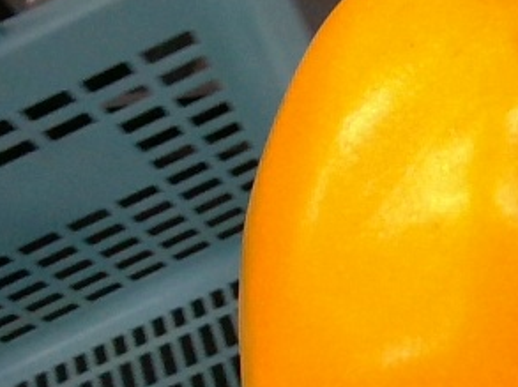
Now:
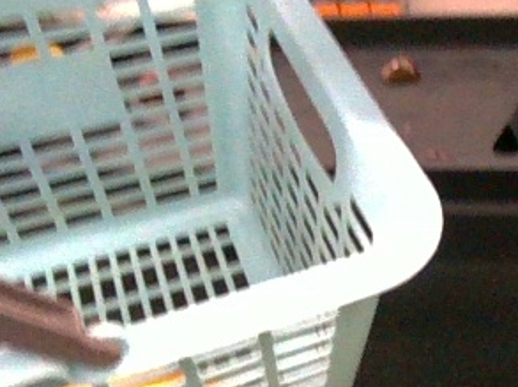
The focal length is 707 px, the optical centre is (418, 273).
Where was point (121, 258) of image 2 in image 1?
[194, 305]
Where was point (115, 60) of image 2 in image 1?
[129, 127]
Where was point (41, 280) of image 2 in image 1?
[124, 341]
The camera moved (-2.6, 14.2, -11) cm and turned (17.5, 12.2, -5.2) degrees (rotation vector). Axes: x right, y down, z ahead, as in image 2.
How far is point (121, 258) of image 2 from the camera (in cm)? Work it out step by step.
In image 1: (194, 305)
Lens distortion: small
Corrected for the turn = (194, 305) rotated by (-17.5, -12.2, 5.2) degrees = (-22, 515)
Parallax in y = 515 − 258 = 257 px
Pixels from centre = 515 − 273 = 242 px
Depth = (focal length × move down − pixels from centre × move ahead) ÷ parallax = (707 × 14.2 − 242 × (-11)) ÷ 257 = (10039.4 − (-2662)) ÷ 257 = 12701.4 ÷ 257 = 49.4 cm
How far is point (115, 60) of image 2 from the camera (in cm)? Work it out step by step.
In image 1: (129, 127)
Lens distortion: small
Corrected for the turn = (129, 127) rotated by (-17.5, -12.2, 5.2) degrees = (-51, 306)
Parallax in y = 306 − 60 = 246 px
Pixels from centre = 306 − 273 = 33 px
Depth = (focal length × move down − pixels from centre × move ahead) ÷ parallax = (707 × 14.2 − 33 × (-11)) ÷ 246 = (10039.4 − (-363)) ÷ 246 = 10402.4 ÷ 246 = 42.3 cm
